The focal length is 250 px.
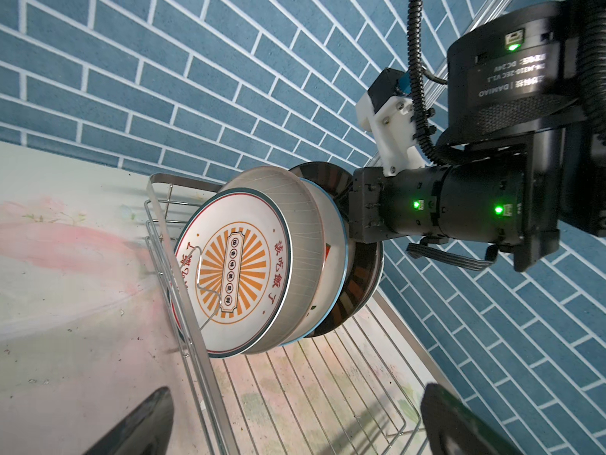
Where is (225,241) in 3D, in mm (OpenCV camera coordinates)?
(-97, 18, 314)

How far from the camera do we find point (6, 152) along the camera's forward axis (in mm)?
351

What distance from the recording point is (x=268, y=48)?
1.585ft

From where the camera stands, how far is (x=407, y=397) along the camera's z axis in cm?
44.8

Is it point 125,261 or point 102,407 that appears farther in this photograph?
point 125,261

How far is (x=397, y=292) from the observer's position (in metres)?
0.736

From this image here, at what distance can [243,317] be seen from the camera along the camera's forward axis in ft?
0.876

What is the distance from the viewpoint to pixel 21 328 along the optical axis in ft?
0.736

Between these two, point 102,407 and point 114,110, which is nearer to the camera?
point 102,407

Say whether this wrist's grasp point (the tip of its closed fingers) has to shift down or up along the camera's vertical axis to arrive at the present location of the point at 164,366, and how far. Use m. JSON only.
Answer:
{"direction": "down", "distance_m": 0.085}

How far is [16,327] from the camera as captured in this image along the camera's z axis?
0.223 metres

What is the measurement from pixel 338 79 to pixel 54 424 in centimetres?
66.7

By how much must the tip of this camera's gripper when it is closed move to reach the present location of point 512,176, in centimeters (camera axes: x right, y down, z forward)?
(12.2, -8.4, 6.1)

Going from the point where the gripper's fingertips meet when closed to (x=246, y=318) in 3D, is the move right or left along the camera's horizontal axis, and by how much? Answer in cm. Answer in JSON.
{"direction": "left", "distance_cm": 5.8}

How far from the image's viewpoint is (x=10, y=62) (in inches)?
13.46

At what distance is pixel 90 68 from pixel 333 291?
0.458 metres

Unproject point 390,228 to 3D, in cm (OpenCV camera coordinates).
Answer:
(8.1, 0.2, 24.0)

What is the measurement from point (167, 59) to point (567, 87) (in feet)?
1.591

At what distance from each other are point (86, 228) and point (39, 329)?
0.477 feet

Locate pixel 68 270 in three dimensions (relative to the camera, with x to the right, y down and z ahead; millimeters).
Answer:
(-273, 47, 286)

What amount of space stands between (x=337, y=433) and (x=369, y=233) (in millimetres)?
268

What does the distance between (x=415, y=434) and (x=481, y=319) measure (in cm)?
33.1

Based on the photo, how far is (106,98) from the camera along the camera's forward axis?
0.413 metres

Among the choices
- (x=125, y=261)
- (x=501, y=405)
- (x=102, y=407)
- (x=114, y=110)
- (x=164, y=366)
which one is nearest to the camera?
(x=102, y=407)

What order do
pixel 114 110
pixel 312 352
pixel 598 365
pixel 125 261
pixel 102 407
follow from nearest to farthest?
pixel 102 407, pixel 125 261, pixel 312 352, pixel 114 110, pixel 598 365

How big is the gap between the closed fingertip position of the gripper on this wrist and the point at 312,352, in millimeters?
337
